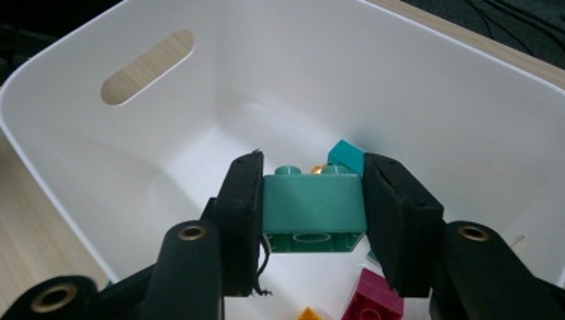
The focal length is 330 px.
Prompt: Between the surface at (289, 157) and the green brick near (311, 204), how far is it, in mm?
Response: 208 mm

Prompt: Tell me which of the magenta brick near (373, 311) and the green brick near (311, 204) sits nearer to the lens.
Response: the green brick

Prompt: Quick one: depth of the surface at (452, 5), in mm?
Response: 1384 mm

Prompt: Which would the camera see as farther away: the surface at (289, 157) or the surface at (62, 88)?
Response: the surface at (289, 157)

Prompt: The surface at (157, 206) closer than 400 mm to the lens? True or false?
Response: true

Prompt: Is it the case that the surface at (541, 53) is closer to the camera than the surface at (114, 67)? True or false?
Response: false

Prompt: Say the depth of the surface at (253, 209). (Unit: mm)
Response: 75 mm

